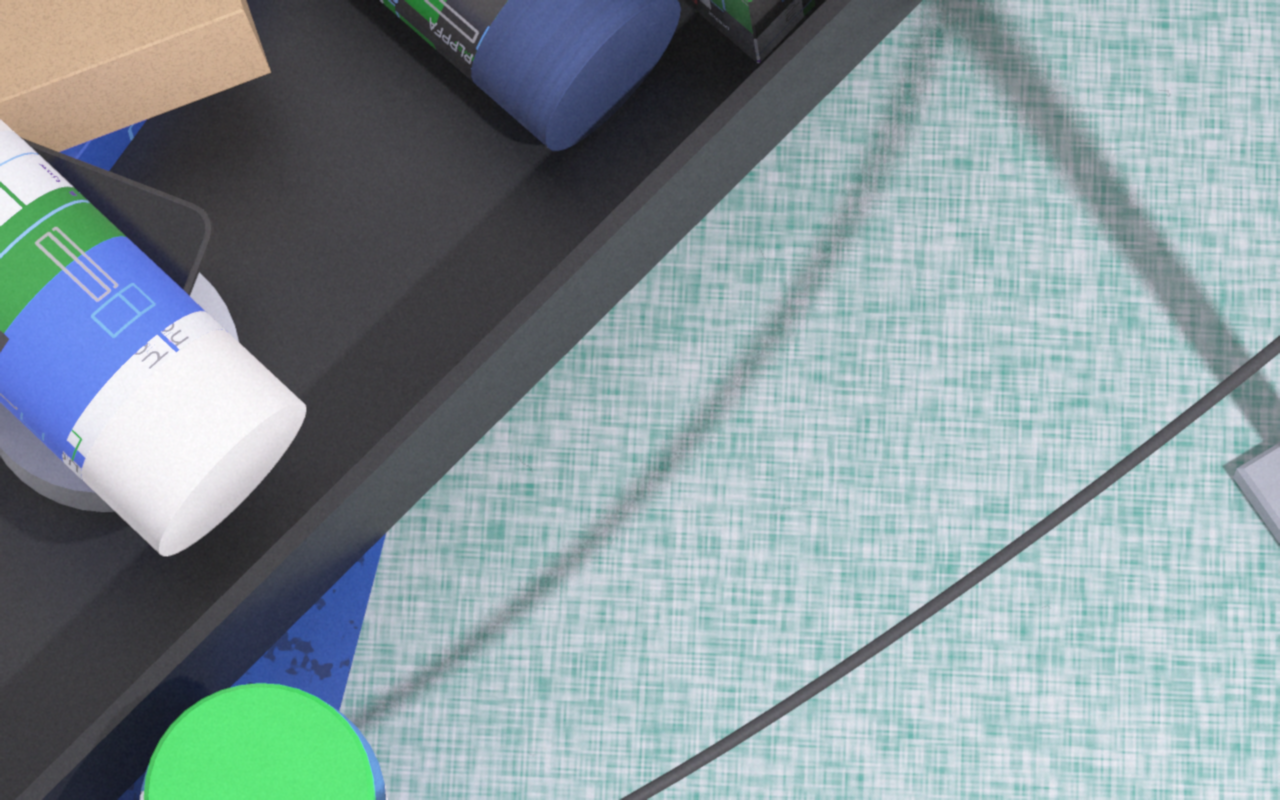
depth from camera for the surface at (810, 427)
Use m. No need to be exact.
Answer:
I'd say 1.8 meters.
What depth would a depth sensor at the camera report for the surface at (711, 100) in m? No need to be exact.
Answer:
Looks like 1.8 meters.
So how far away from us is the surface at (361, 790) in this picture in m? No need to be exact.
Answer:
It's roughly 1.6 meters from the lens.
How far is the surface at (668, 87) from me, looking through this camera in m? No need to be exact.
Answer:
Close to 1.8 meters.
How far apart, point to point, are the surface at (668, 87) and the surface at (361, 790) in m? No need to be exact.
Answer:
The distance is about 0.3 meters.
Find the distance between the surface at (402, 456) and the camera. Use m. No need to be exact.
Answer:
Depth: 1.7 meters.
How far from the camera would you say the surface at (570, 205) is in m? No need to be exact.
Answer:
The surface at (570, 205) sits about 1.8 meters away.
